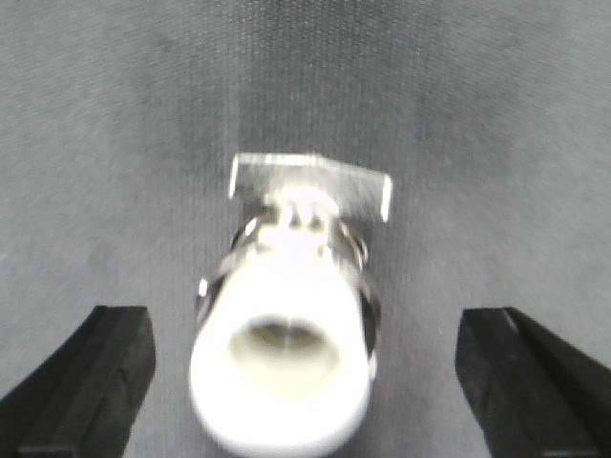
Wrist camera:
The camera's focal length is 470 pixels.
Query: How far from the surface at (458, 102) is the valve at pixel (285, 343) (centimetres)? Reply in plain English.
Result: A string stretched from the valve at pixel (285, 343) to the surface at (458, 102) would measure 10.6 cm.
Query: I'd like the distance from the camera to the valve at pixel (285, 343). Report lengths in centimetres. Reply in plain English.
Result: From the viewpoint of this photo, the valve at pixel (285, 343) is 14.4 cm away.
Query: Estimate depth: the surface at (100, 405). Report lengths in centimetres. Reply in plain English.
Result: From where the picture was taken, the surface at (100, 405) is about 8.0 cm away.
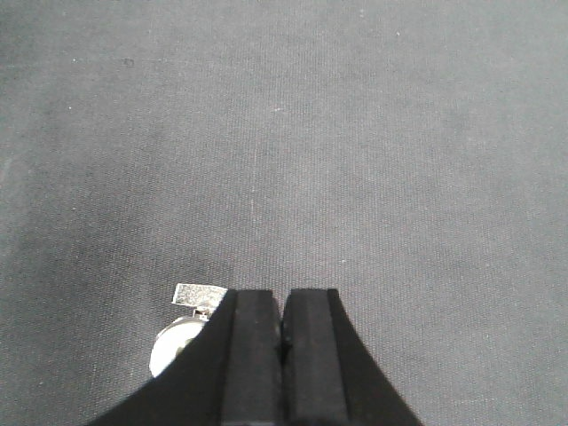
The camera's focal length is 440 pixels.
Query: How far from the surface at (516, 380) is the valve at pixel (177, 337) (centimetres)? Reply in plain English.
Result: A string stretched from the valve at pixel (177, 337) to the surface at (516, 380) would measure 23.2 cm.
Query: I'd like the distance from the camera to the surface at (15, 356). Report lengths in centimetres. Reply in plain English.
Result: From the viewpoint of this photo, the surface at (15, 356) is 28.7 cm away.
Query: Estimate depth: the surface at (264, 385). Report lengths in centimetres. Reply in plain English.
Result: From where the picture was taken, the surface at (264, 385) is about 7.4 cm away.
